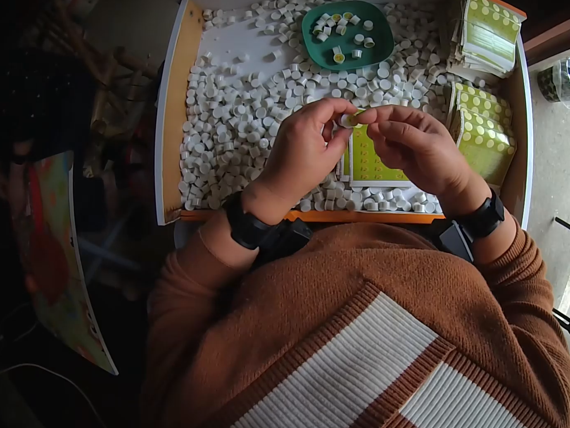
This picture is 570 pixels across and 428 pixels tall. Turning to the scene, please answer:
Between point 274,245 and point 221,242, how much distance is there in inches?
2.45

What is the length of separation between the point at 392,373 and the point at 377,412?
33 millimetres

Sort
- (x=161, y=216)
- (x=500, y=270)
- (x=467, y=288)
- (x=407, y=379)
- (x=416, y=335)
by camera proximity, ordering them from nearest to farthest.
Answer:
1. (x=407, y=379)
2. (x=416, y=335)
3. (x=467, y=288)
4. (x=500, y=270)
5. (x=161, y=216)

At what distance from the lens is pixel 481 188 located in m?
0.21

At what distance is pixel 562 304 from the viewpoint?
756 mm

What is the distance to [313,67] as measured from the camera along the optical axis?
0.35 m

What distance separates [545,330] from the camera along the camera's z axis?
0.13 m

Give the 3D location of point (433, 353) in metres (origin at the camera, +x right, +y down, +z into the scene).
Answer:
(0.104, 0.102, 0.141)

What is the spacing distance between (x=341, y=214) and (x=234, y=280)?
179 mm

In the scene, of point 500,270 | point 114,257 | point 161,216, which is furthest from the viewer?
point 114,257

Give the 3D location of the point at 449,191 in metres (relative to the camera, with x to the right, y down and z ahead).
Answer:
(0.172, -0.027, 0.228)

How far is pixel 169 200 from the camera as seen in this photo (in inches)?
14.69

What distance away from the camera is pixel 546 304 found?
160 mm

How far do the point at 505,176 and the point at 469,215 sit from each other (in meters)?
0.19

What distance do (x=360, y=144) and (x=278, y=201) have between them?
17.0 cm

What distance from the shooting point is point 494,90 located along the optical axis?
28.6 cm

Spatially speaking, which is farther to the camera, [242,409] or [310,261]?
[310,261]

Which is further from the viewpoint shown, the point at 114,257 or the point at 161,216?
the point at 114,257

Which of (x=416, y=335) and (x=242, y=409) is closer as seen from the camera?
(x=242, y=409)

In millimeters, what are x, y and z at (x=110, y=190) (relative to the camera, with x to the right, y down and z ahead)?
(-756, -106, 897)

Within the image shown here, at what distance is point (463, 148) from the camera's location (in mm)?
299

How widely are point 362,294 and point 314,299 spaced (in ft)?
0.13

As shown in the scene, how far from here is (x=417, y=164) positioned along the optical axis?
0.23m
